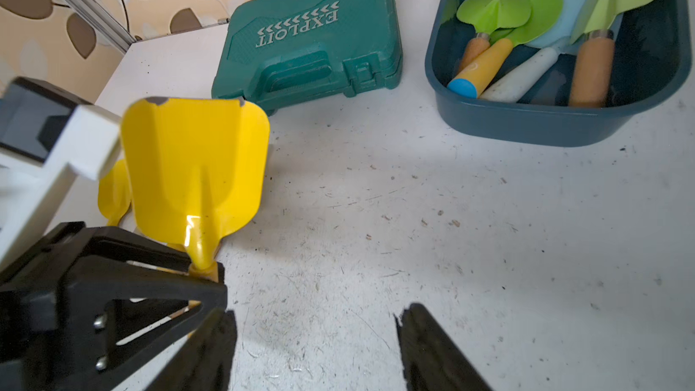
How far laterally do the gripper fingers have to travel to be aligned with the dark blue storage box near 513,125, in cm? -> right by 16.3cm
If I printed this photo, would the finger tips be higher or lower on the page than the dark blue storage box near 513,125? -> lower
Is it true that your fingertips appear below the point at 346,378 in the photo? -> no
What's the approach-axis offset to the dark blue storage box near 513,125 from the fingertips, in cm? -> 15.9cm
